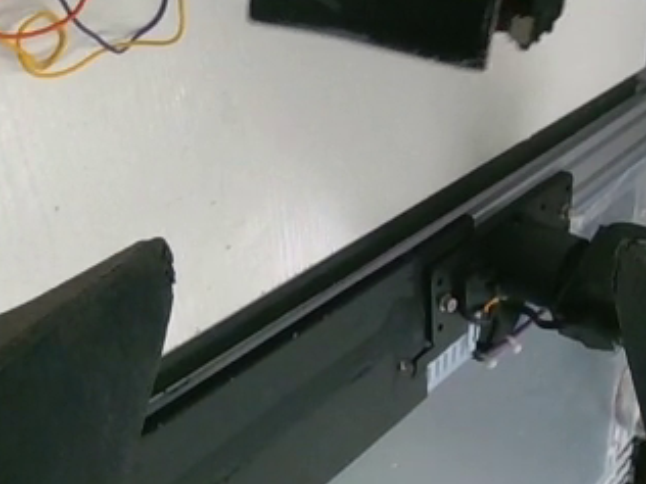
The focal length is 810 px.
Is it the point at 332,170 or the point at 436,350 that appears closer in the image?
the point at 332,170

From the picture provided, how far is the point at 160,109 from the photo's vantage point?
1.209 feet

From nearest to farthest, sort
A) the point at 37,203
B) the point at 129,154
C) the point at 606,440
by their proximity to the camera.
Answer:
1. the point at 37,203
2. the point at 129,154
3. the point at 606,440

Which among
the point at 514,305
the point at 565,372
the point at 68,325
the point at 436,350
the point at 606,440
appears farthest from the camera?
the point at 606,440

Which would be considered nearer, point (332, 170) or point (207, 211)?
point (207, 211)

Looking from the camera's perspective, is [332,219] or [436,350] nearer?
[332,219]

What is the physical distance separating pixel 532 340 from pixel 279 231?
367 mm

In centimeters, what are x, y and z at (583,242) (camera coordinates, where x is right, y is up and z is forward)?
(19.5, 0.0, 58.8)

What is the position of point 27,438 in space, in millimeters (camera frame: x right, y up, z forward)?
(-34, -22, 98)

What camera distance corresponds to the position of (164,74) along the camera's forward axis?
363mm

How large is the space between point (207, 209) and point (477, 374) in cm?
35.0

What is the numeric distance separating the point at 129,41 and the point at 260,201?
0.12 m

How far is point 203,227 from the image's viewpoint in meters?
0.41

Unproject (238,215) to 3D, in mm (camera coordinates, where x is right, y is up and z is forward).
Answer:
(-43, 15, 425)

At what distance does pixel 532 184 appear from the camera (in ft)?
2.10

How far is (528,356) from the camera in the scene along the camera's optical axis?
737mm

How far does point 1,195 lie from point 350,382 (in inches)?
11.08

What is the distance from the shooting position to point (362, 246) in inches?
20.20

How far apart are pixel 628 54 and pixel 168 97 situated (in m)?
0.50

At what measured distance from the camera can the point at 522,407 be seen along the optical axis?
767 millimetres

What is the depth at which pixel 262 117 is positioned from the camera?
0.41 metres

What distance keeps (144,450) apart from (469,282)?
0.28 metres

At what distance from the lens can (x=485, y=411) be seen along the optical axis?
0.71m
